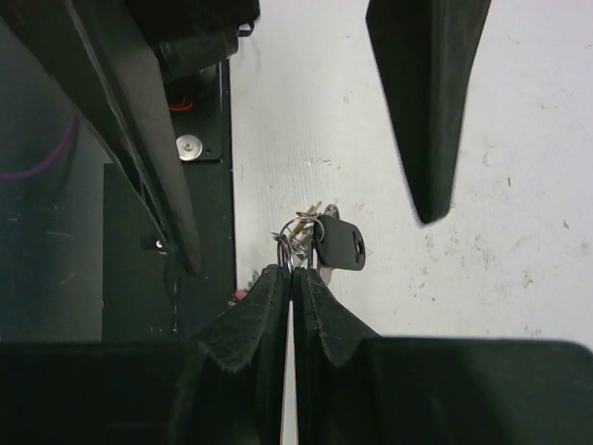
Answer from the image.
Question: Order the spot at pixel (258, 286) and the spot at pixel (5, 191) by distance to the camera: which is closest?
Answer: the spot at pixel (258, 286)

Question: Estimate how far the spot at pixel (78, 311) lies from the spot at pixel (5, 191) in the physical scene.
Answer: approx. 0.143 meters

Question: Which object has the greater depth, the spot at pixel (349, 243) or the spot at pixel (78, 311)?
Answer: the spot at pixel (78, 311)

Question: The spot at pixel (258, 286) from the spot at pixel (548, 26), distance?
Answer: approx. 0.651 meters

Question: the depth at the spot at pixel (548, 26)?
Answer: approx. 0.563 meters

